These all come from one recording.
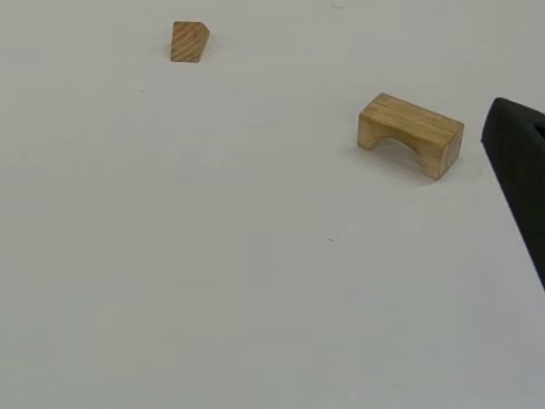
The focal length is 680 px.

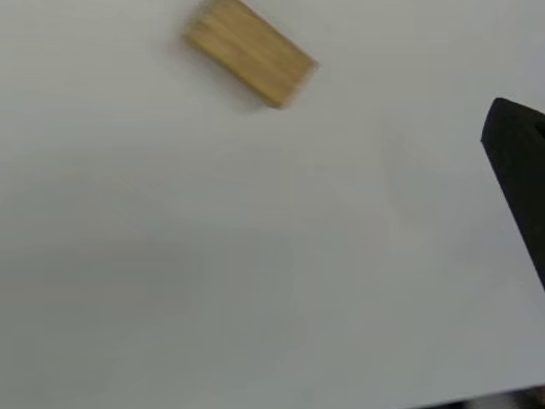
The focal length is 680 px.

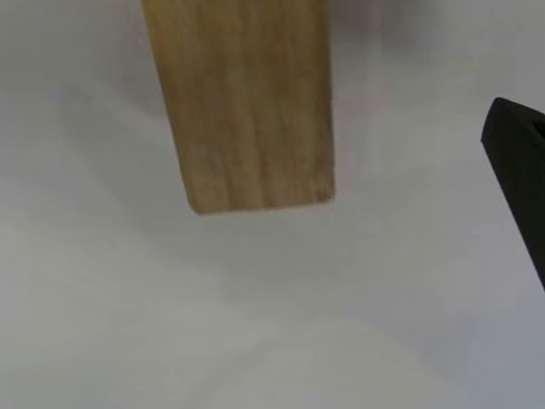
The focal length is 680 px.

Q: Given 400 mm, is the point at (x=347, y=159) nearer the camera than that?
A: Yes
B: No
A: A
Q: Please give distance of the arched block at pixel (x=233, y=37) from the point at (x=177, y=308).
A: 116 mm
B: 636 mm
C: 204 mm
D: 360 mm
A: A
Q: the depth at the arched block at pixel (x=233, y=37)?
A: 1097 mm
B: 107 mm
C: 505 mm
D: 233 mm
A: B
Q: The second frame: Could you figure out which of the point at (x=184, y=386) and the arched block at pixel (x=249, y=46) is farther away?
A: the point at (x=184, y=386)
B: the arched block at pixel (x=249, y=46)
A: A
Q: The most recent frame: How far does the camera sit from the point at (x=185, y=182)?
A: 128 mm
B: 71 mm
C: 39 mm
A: A
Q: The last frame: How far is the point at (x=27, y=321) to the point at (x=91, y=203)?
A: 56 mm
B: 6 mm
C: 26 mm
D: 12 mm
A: A
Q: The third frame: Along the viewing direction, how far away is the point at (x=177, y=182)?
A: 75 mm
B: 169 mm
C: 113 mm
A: B
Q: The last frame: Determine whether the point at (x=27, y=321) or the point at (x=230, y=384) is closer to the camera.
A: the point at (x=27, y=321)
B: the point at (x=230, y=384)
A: A
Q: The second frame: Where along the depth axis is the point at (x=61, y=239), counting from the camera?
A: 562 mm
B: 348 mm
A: B
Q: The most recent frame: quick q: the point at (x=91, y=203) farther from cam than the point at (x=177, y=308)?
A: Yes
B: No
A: B
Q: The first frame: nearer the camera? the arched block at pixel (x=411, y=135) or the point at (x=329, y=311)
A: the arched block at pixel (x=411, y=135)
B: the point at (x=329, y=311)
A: B
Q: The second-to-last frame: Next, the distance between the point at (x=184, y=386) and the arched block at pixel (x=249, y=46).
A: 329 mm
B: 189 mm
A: B
